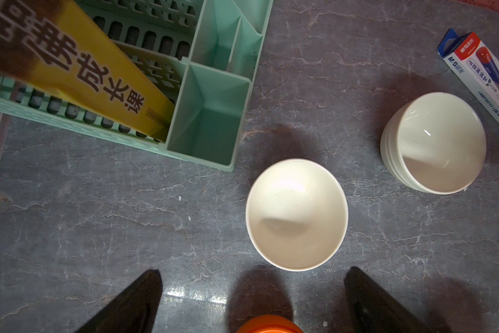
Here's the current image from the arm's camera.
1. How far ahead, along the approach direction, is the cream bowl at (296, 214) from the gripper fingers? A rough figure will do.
Approximately 15 centimetres
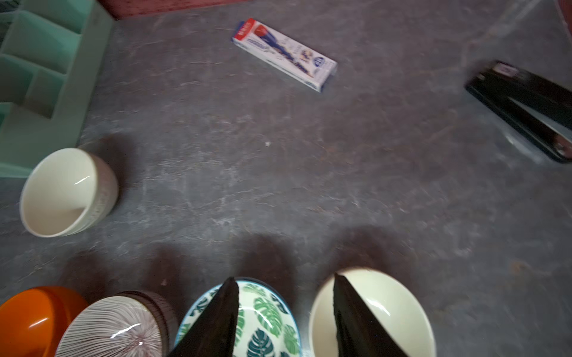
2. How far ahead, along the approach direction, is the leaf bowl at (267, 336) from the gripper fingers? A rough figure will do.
Approximately 7 centimetres
